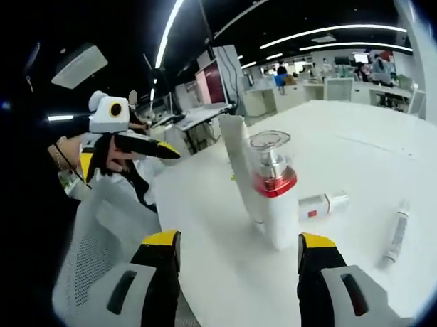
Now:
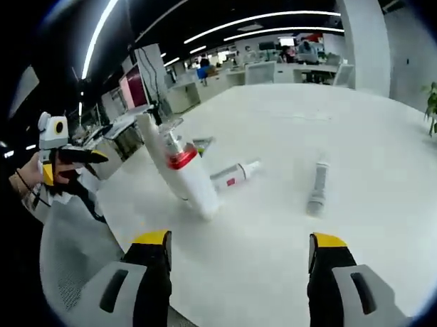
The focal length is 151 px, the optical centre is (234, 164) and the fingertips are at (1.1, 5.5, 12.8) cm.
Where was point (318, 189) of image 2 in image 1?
[395, 243]
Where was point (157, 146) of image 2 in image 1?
[246, 160]
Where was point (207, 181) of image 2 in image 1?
[293, 213]
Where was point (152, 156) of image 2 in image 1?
[235, 167]
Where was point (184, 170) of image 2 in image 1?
[276, 199]
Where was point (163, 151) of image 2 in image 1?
[253, 168]
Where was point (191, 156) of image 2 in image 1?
[289, 186]
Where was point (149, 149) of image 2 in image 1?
[231, 158]
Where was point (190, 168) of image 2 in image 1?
[282, 198]
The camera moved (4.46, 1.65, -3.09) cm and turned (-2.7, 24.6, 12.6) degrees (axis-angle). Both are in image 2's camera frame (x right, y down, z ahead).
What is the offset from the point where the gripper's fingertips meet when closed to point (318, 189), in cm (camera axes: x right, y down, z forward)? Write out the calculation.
In image 1: (395, 243)
Lens distortion: too large to triangulate
Estimated depth: about 22.0 cm
Right of the camera: about 14.0 cm
Down from the camera: about 4.1 cm
Offset = (right, down, depth) - fingertips = (14.0, 4.1, 22.0) - (1.1, 5.5, 12.8) = (12.9, -1.4, 9.2) cm
Would the fingertips close on that exact spot? no
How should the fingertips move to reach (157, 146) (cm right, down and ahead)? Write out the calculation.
In image 1: (246, 160)
Lens distortion: too large to triangulate
Estimated depth: about 17.5 cm
Right of the camera: about -9.9 cm
Down from the camera: about -2.4 cm
Offset = (right, down, depth) - fingertips = (-9.9, -2.4, 17.5) - (1.1, 5.5, 12.8) = (-11.0, -7.9, 4.7) cm
Would the fingertips close on that exact spot? no
